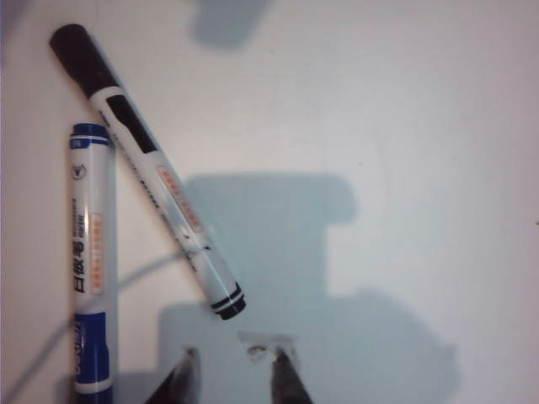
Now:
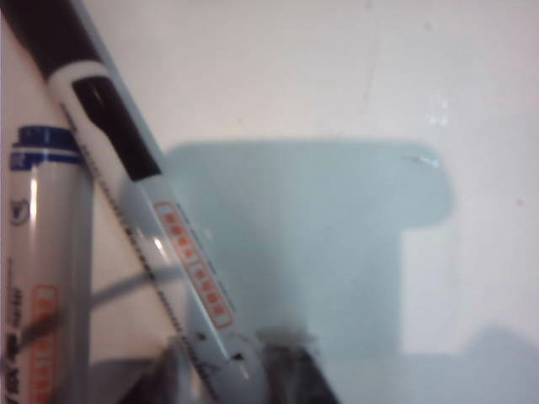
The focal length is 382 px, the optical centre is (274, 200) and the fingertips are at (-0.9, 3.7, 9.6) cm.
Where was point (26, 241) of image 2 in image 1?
[83, 188]
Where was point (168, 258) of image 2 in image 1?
[166, 195]
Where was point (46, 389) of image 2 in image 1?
[99, 271]
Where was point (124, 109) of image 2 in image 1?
[135, 113]
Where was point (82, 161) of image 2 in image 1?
[110, 143]
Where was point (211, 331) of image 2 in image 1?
[191, 233]
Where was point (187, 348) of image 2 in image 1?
[179, 245]
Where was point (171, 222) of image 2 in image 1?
[166, 176]
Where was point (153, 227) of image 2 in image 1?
[156, 179]
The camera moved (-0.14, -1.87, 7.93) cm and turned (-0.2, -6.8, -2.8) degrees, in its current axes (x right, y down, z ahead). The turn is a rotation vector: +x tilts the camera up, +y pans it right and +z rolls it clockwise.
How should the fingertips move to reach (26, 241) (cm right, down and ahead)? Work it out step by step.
Match in image 1: (83, 188)
Lens distortion: small
Without the rotation = (83, 188) rotated by (0.2, 6.8, 2.8) degrees = (137, 180)
Parallax in x = 137 − 26 = 111 px
Pixels from centre = 137 − 274 = -137 px
Depth = (focal length × move right − pixels from centre × move ahead) ÷ parallax = (382 × (-0.14) − (-137) × 7.93) ÷ 111 = (-53.48 − (-1086.41)) ÷ 111 = 1032.93 ÷ 111 = 9.3 cm
Right of the camera = (x − centre x) × depth ÷ focal length = (26 − 274) × 9.3 ÷ 382 = -6.0 cm
Down from the camera = (y − centre y) × depth ÷ focal length = (241 − 200) × 9.3 ÷ 382 = 1.0 cm
Offset = (right, down, depth) − fingertips = (-6.0, 1.0, 9.3) − (-0.9, 3.7, 9.6) = (-5.1, -2.7, -0.3) cm
Is that point where the fingertips would close? no
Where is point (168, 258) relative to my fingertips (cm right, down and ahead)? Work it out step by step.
Match in image 1: (166, 195)
Lens distortion: small
Without the rotation = (166, 195) rotated by (0.2, 6.8, 2.8) degrees = (214, 190)
Parallax in y = 190 − 258 = -68 px
Pixels from centre = 190 − 200 = -10 px
Depth = (focal length × move down − pixels from centre × move ahead) ÷ parallax = (382 × (-1.87) − (-10) × 7.93) ÷ (-68) = (-714.34 − (-79.3)) ÷ (-68) = -635.04 ÷ (-68) = 9.3 cm
Right of the camera = (x − centre x) × depth ÷ focal length = (168 − 274) × 9.3 ÷ 382 = -2.6 cm
Down from the camera = (y − centre y) × depth ÷ focal length = (258 − 200) × 9.3 ÷ 382 = 1.4 cm
Offset = (right, down, depth) − fingertips = (-2.6, 1.4, 9.3) − (-0.9, 3.7, 9.6) = (-1.7, -2.3, -0.3) cm
Is that point where the fingertips would close? no
